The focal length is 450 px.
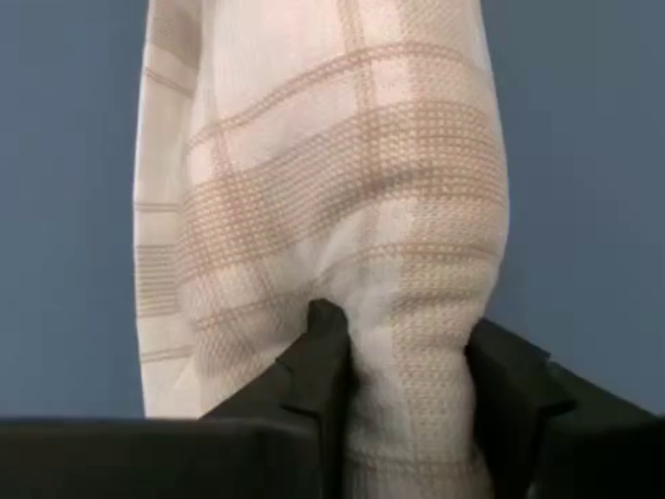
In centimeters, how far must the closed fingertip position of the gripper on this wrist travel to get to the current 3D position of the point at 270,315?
3.1

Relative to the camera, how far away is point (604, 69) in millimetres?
166

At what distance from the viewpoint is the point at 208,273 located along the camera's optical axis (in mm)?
113

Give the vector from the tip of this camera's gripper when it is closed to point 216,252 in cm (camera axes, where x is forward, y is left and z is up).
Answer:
(0.3, 4.4, 2.0)

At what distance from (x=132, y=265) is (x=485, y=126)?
0.101 meters

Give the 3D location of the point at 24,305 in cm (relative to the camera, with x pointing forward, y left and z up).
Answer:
(12.6, 8.4, -1.5)

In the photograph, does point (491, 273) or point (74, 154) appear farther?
point (74, 154)

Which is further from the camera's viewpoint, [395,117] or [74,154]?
[74,154]

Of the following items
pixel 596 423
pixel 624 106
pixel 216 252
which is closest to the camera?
pixel 596 423

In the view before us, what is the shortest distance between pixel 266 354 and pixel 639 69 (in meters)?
0.175

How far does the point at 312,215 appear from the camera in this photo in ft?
0.327

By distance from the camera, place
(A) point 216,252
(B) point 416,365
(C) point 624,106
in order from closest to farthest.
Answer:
(B) point 416,365
(A) point 216,252
(C) point 624,106

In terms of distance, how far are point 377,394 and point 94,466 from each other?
52mm

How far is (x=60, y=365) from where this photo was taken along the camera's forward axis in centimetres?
12.2

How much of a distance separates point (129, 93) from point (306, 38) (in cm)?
7.5

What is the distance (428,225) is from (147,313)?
79 millimetres

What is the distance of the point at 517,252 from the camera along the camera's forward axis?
0.142 m

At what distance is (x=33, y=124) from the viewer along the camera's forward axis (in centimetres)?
14.1

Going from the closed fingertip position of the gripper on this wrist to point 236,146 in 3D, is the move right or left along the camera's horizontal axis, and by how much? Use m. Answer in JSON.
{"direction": "left", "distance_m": 0.039}

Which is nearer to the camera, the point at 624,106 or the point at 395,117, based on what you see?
the point at 395,117

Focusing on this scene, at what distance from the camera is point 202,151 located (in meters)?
0.116

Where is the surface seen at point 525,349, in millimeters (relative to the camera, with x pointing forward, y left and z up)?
(76, -34, -18)

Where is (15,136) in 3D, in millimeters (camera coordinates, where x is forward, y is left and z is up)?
(140, 95, 34)

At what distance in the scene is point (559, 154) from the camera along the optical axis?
0.503ft

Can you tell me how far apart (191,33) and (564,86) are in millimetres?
130

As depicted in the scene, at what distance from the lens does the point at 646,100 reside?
163mm

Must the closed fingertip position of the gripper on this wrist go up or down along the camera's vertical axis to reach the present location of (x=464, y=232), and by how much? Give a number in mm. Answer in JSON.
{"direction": "up", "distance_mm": 24}
